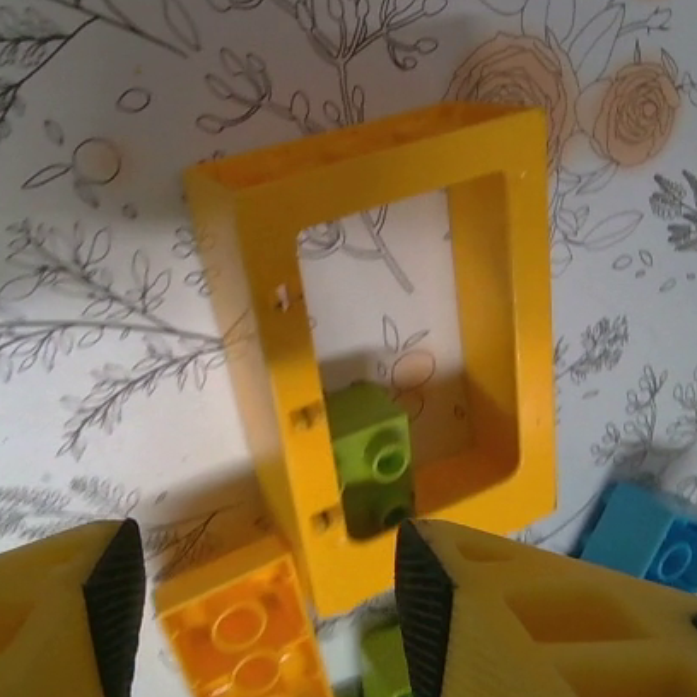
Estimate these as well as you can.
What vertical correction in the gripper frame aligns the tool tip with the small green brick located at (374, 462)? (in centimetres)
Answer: down by 2.3
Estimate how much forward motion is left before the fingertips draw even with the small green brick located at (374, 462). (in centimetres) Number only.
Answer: 4.8
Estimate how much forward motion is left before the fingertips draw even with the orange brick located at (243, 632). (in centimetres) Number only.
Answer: 3.6
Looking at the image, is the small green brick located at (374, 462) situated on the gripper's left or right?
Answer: right
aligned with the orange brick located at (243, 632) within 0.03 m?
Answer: Nope.
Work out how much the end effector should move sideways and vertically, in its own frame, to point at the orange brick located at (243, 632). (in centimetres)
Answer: left by 0.5, then down by 6.3
